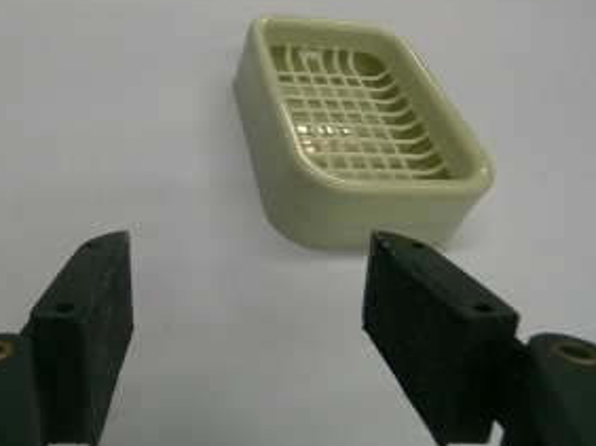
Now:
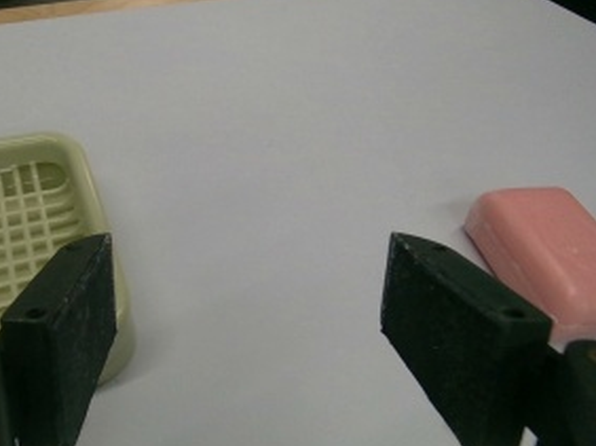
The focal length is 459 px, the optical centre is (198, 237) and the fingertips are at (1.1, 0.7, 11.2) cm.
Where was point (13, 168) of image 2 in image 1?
[335, 50]
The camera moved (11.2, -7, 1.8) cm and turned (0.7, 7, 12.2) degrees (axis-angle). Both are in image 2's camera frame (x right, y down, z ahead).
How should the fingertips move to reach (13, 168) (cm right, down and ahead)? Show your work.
Same point in image 1: (335, 50)
Lens distortion: small
Corrected for the turn = (335, 50) rotated by (-0.7, -7, -12.2) degrees = (235, 43)
Parallax in x = 235 - 13 = 222 px
Pixels from centre = 235 - 198 = 37 px
Depth = (focal length · move right - pixels from centre · move ahead) / parallax = (459 · 11.2 - 37 · 1.8) / 222 = (5140.8 - 66.6) / 222 = 5074.2 / 222 = 22.9 cm
Right of the camera = (x - centre x) · depth / focal length = (13 - 198) · 22.9 / 459 = -9.2 cm
Down from the camera = (y - centre y) · depth / focal length = (168 - 237) · 22.9 / 459 = -3.4 cm
From the fingertips = (right, down, depth) - fingertips = (-9.2, -3.4, 22.9) - (1.1, 0.7, 11.2) = (-10.3, -4.1, 11.7) cm
If I closed now, would that point be between the fingertips? no
